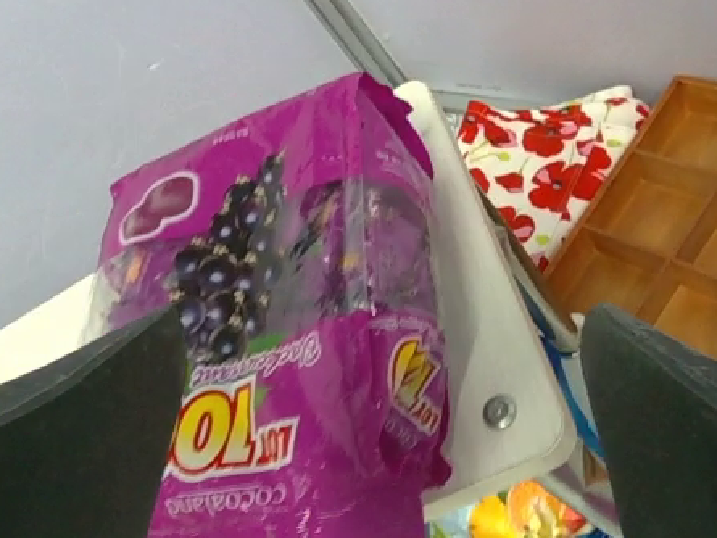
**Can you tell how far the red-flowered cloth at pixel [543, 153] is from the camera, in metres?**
0.683 m

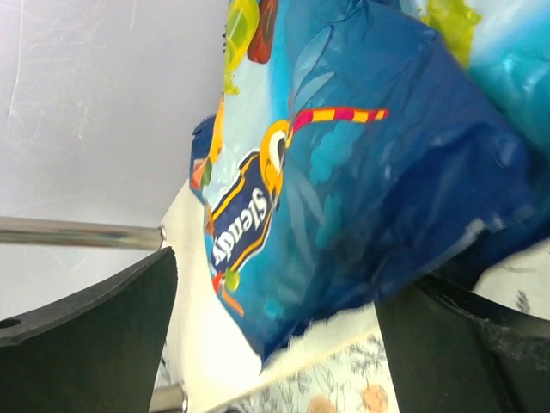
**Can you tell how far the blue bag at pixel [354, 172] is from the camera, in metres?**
0.106 m

